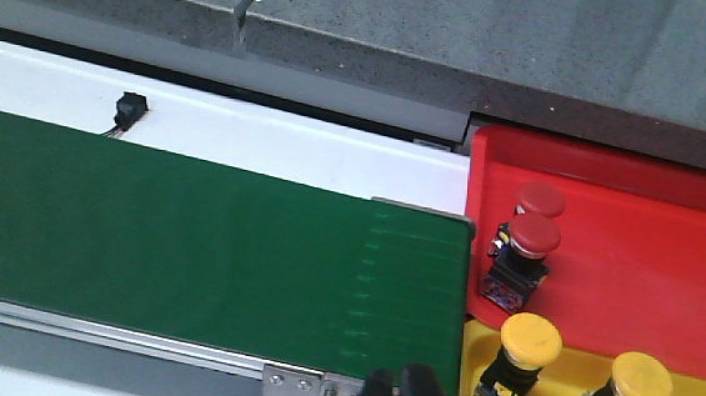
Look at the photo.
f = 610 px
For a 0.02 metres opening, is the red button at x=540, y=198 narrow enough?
No.
